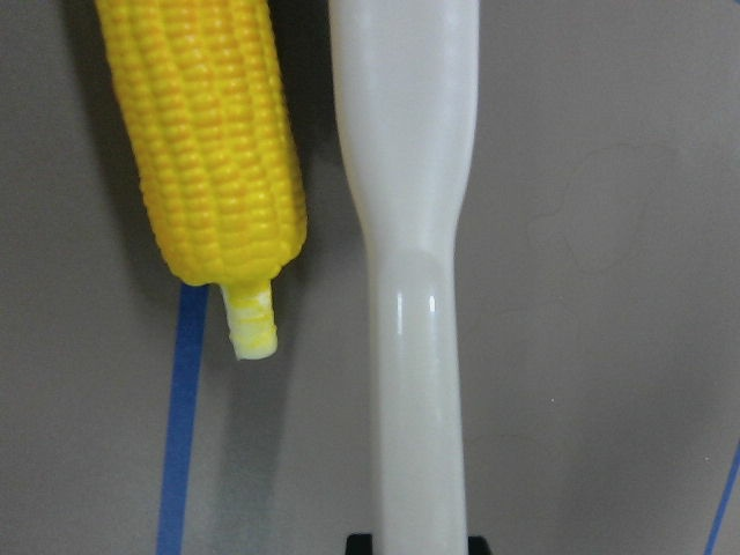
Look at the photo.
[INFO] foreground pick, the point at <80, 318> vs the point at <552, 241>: point at <80, 318>
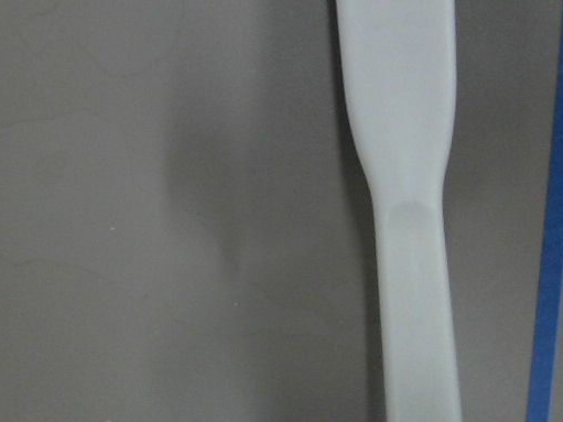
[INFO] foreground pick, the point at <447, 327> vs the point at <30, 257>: point at <447, 327>
